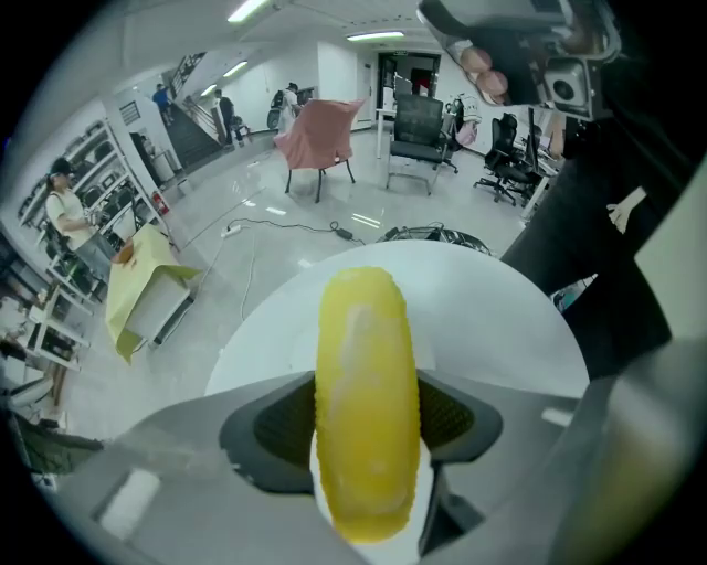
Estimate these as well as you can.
Input: Need to know the nearer one: the spot at x=229, y=217 or the spot at x=221, y=306.
Output: the spot at x=221, y=306
Input: Out of the spot at x=208, y=351 and the spot at x=428, y=176, which one is the farther away?
Output: the spot at x=428, y=176
Input: Say how far the spot at x=221, y=306 is from the spot at x=428, y=176.
Output: 2.54 meters
Input: Which lies at a shorter distance from the camera: the spot at x=365, y=135 or the spot at x=235, y=263?
Output: the spot at x=235, y=263
Input: what is distance between the spot at x=261, y=149 and the spot at x=229, y=217
Output: 2.73 meters
